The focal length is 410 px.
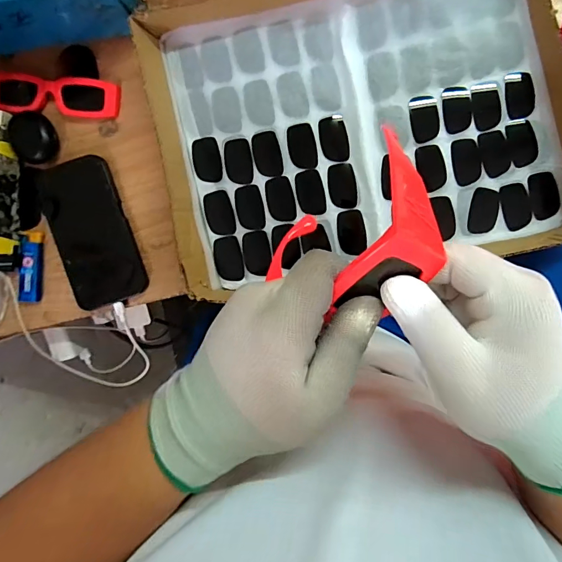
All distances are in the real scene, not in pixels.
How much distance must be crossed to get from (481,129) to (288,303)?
333 millimetres

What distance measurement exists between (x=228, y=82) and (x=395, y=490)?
412 millimetres

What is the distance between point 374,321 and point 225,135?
318 millimetres

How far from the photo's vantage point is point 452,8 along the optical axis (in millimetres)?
370

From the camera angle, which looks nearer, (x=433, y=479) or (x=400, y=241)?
(x=400, y=241)

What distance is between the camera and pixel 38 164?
19.40 inches

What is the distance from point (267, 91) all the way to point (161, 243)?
21.1 cm

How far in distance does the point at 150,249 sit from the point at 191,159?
0.384 ft

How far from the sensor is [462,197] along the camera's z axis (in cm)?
40.6

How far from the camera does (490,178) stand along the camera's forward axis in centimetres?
39.7

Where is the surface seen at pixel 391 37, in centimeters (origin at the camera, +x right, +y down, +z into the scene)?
(12.0, -26.4, 39.4)

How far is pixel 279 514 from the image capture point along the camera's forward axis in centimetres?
24.9

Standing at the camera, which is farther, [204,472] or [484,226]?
[484,226]

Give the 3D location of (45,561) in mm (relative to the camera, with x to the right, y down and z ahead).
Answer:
(-116, 139, 249)

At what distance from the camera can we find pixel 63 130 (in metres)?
0.489

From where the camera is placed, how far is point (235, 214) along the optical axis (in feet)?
1.489

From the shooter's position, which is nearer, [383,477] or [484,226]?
[383,477]

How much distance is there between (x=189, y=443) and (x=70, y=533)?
0.266ft

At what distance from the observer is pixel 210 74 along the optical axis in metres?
0.438

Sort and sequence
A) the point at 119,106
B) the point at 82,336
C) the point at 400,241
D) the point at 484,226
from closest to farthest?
the point at 400,241
the point at 484,226
the point at 119,106
the point at 82,336

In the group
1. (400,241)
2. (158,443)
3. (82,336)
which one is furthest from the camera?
(82,336)

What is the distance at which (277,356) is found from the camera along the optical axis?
0.197 meters

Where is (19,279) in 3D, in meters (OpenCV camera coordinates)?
(-0.290, -0.009, 0.517)
